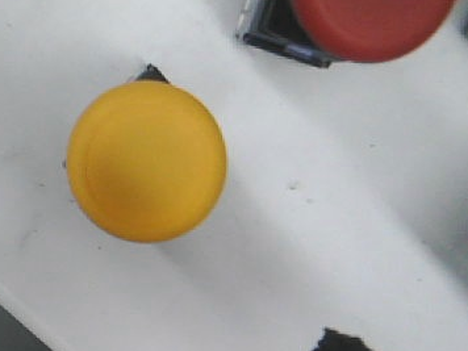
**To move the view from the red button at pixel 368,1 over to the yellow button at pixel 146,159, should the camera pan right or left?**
left

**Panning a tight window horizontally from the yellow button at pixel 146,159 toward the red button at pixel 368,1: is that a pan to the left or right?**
right

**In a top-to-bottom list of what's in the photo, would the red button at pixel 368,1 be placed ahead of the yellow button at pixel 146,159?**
yes

